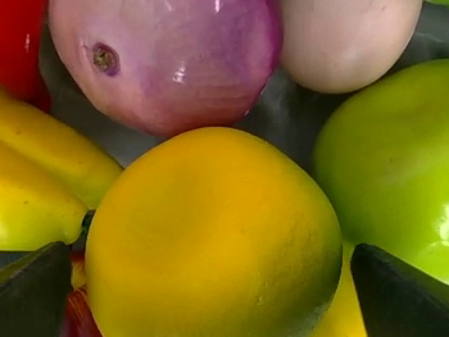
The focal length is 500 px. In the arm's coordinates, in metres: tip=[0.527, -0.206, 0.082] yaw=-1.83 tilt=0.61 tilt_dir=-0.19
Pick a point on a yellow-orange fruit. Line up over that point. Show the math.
Yellow-orange fruit: pixel (213, 258)
Where the gripper would land: (214, 256)
Offset right in the picture ≈ 0.002 m
Offset up in the picture ≈ 0.013 m
Picture right, in the arm's axes = (cos(yaw), sin(yaw)) = (cos(-1.83), sin(-1.83)) = (-0.256, -0.967)
Picture up, in the arm's axes = (-sin(yaw), cos(yaw)) = (0.967, -0.256)
Move = offset right · picture right + offset up · picture up = 0.002 · (-0.256, -0.967) + 0.013 · (0.967, -0.256) = (0.012, -0.005) m
New position = tip + move = (0.527, -0.206) + (0.012, -0.005) = (0.539, -0.211) m
Length of the move = √(0.012² + (-0.005)²) = 0.013 m
Lined up already (within 0.02 m)? 0.013 < 0.02, so yes
